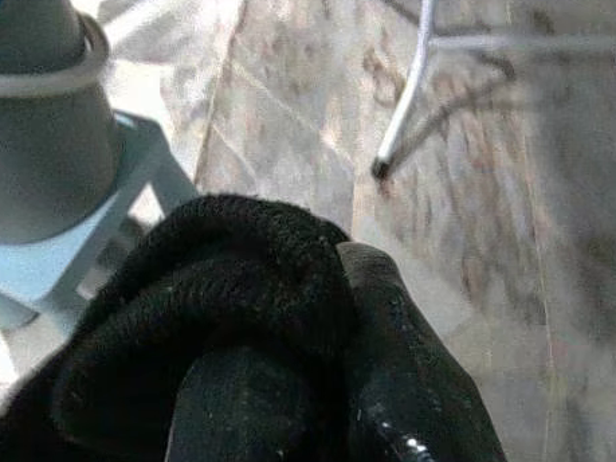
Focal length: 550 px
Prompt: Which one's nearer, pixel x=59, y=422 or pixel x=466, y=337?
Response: Pixel x=59, y=422

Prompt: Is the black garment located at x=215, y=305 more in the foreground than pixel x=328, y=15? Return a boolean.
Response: True

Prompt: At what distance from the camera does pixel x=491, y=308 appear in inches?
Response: 35 in

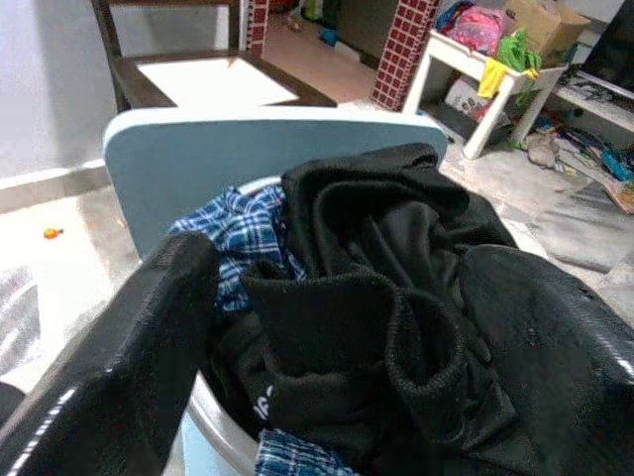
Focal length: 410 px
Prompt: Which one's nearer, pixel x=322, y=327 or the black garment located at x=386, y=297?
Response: The black garment located at x=386, y=297

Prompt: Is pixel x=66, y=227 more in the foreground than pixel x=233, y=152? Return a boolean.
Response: False

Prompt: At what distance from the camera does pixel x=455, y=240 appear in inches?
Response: 11 in

